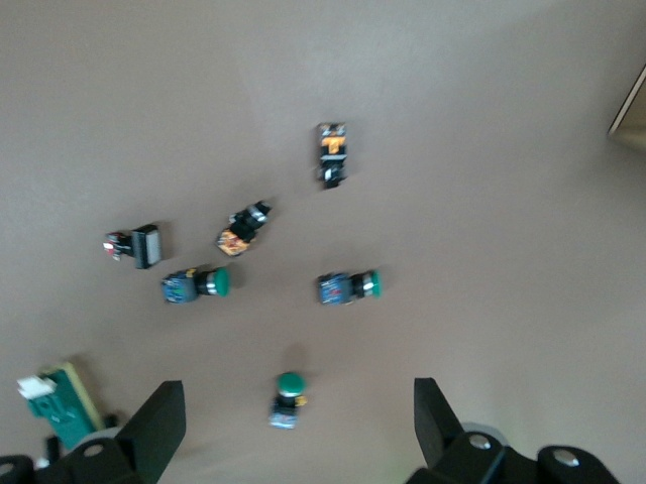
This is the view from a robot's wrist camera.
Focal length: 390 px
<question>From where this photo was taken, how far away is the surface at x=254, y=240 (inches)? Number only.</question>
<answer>20</answer>
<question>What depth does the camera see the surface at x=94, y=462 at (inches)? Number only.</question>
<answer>4</answer>
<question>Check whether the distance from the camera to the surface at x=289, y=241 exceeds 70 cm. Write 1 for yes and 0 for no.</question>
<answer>0</answer>
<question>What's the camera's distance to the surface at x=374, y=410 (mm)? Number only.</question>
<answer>599</answer>
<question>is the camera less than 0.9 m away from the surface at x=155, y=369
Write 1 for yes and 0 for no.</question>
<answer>1</answer>
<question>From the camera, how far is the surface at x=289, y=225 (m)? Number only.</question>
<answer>0.51</answer>
